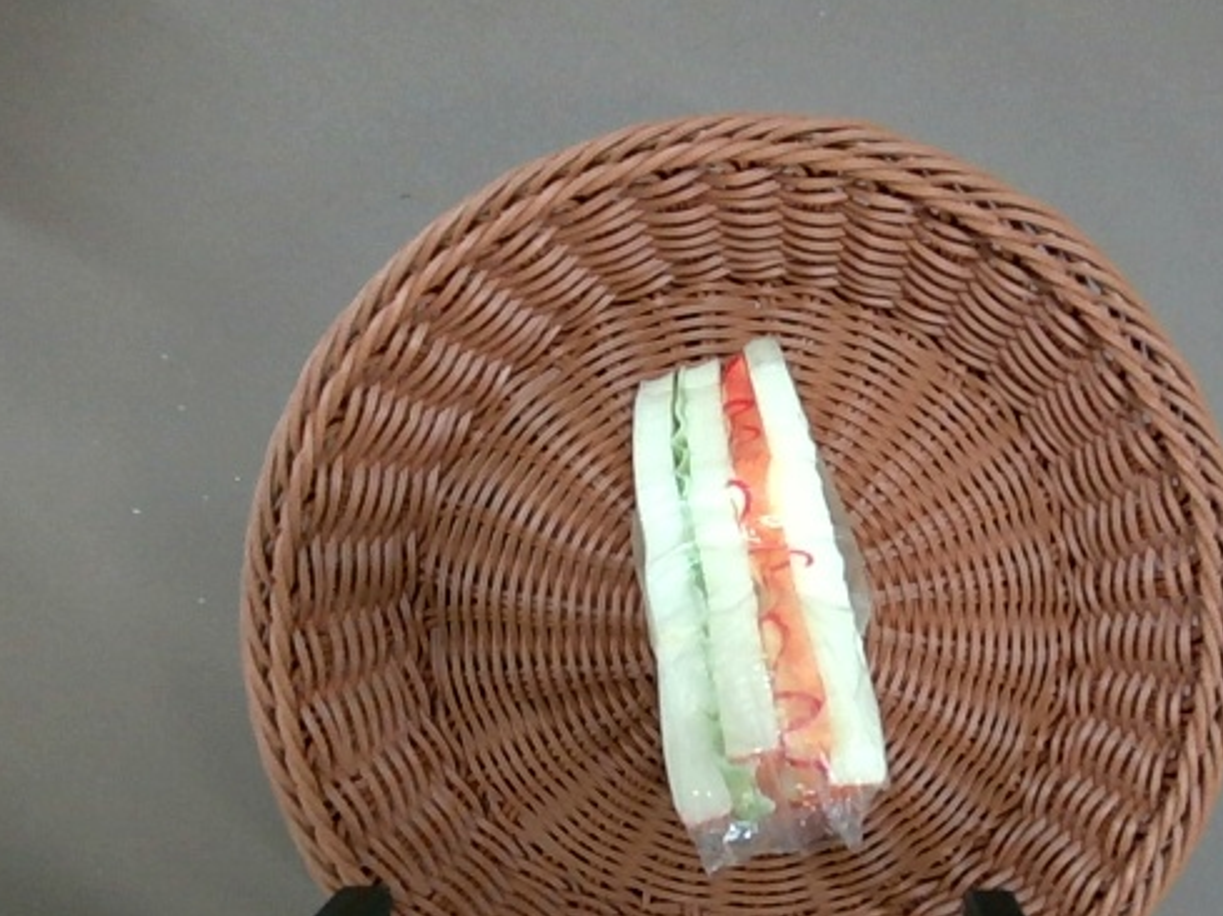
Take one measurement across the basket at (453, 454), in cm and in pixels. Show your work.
Real size ≈ 29.2 cm
Opposite edges: (320, 883), (1167, 341)
Size in the image = √((1167 − 320)² + (883 − 341)²) = 1006 px
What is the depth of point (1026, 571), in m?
0.319
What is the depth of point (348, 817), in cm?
29.1
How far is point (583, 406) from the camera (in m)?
0.314
